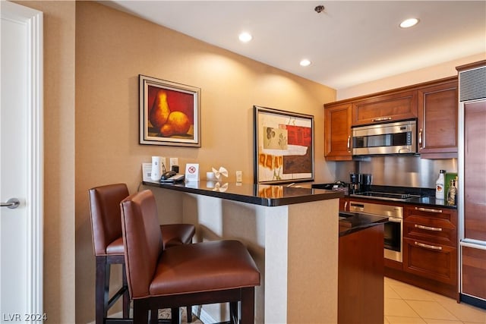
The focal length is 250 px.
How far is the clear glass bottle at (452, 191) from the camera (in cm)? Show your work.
Opposite edges: (456, 177), (454, 205)
True size ≈ 31.5 cm
Apparent size = √((456 − 454)² + (205 − 177)²) = 28 px
Distance = focal length × true size / apparent size = 250 × 31.5 / 28 = 281.2 cm
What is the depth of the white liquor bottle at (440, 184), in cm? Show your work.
Opposite edges: (441, 169), (440, 199)
True size ≈ 35.7 cm
Apparent size = √((441 − 440)² + (199 − 169)²) = 30 px
Distance = focal length × true size / apparent size = 250 × 35.7 / 30 = 297.5 cm
